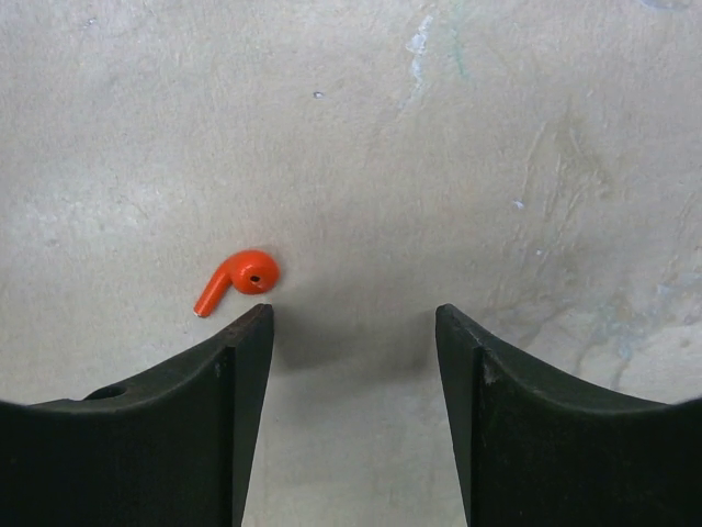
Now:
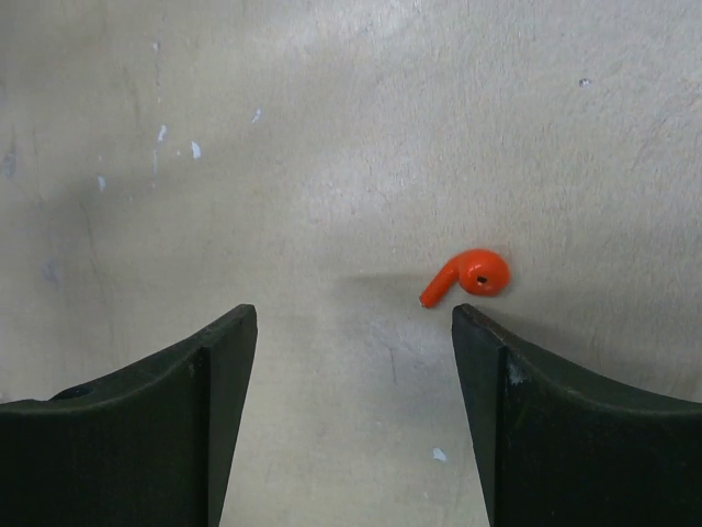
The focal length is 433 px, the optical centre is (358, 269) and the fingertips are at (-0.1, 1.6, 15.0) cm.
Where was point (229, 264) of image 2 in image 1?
out of view
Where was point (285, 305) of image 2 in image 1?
[22, 350]
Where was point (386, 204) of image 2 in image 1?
[141, 215]
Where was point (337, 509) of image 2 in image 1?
out of view
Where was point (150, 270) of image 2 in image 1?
out of view
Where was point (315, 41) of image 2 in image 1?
[18, 26]
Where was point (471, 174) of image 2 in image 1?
[229, 178]
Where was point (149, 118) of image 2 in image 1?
out of view
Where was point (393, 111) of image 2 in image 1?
[135, 115]
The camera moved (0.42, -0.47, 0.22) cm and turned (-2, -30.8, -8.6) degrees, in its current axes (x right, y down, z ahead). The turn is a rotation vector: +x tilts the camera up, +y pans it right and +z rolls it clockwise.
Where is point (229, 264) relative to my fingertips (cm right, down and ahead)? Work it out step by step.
In image 1: out of view, so can't triangulate
Depth ≈ 19.6 cm
Right of the camera = (x − centre x) × depth ÷ focal length = (229 − 358) × 19.6 ÷ 433 = -5.8 cm
Down from the camera = (y − centre y) × depth ÷ focal length = (264 − 269) × 19.6 ÷ 433 = -0.2 cm
From the fingertips = (right, down, depth) − fingertips = (-5.8, -0.2, 19.6) − (-0.1, 1.6, 15.0) = (-5.7, -1.8, 4.6) cm
Between the fingers? no
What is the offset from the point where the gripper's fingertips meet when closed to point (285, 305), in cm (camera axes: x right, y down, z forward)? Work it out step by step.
In image 1: (22, 350)
Lens distortion: too large to triangulate
Depth ≈ 18.7 cm
Right of the camera = (x − centre x) × depth ÷ focal length = (285 − 358) × 18.7 ÷ 433 = -3.2 cm
Down from the camera = (y − centre y) × depth ÷ focal length = (305 − 269) × 18.7 ÷ 433 = 1.6 cm
From the fingertips = (right, down, depth) − fingertips = (-3.2, 1.6, 18.7) − (-0.1, 1.6, 15.0) = (-3.1, 0.0, 3.7) cm
Between the fingers? no
